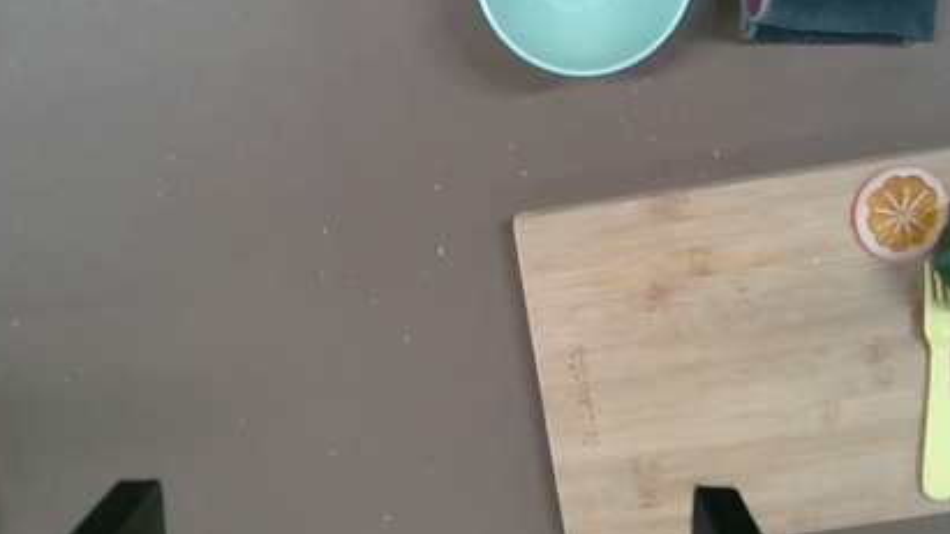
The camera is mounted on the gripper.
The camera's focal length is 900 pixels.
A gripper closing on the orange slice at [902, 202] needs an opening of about 5.6 cm.
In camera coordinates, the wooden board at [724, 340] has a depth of 55.9 cm.
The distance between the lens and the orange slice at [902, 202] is 53.7 cm.
